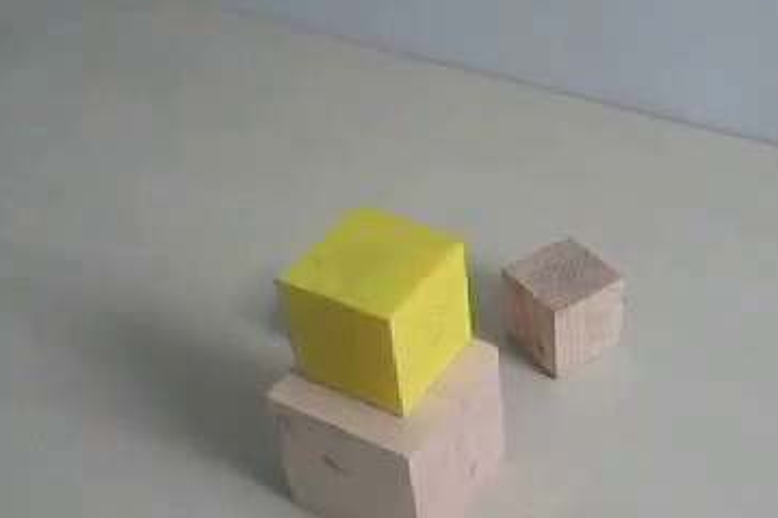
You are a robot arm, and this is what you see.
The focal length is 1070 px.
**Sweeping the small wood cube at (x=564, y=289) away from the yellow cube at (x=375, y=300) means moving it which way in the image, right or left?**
right

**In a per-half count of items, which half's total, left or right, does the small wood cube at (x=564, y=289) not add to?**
left

